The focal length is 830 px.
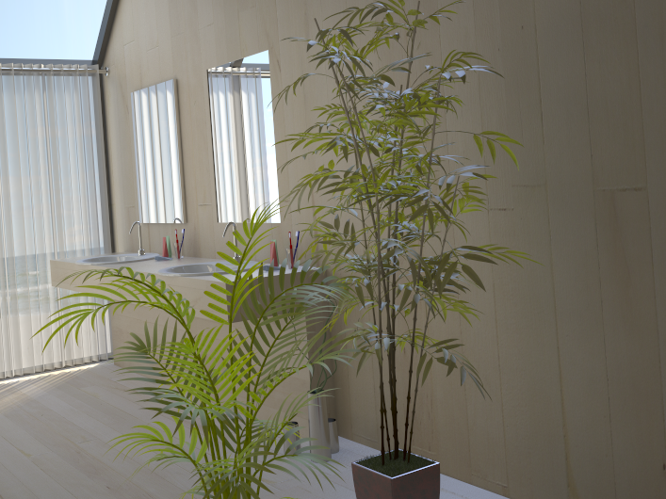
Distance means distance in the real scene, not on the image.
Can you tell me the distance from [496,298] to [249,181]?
1739 mm

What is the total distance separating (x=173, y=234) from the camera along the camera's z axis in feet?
16.8

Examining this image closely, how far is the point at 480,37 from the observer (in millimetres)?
2956

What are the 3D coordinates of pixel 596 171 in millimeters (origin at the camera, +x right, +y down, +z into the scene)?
(820, -245, 2646)

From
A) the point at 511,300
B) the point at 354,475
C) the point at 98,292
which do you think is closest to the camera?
the point at 354,475

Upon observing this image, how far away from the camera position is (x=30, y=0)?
14.8 meters

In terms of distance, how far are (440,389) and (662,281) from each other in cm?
108

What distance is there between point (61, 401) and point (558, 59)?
3.49 meters

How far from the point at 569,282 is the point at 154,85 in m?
3.19

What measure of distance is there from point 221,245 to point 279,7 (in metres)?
1.39

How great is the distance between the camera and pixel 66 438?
4.12 metres

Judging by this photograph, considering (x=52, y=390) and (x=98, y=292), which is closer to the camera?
(x=98, y=292)

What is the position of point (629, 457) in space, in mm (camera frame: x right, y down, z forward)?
(906, 632, 2684)

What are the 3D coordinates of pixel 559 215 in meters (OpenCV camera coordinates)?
(0.74, -0.12, 2.78)

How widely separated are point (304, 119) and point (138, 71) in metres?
1.92

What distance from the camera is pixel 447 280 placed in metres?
2.40

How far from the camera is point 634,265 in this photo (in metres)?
2.58

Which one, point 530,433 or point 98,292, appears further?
point 98,292

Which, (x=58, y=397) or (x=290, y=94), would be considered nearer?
(x=290, y=94)

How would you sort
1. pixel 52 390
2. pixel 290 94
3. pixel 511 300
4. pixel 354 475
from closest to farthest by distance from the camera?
pixel 354 475 < pixel 511 300 < pixel 290 94 < pixel 52 390

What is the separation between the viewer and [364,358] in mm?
2509

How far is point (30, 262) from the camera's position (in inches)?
216

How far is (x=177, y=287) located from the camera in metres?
3.94
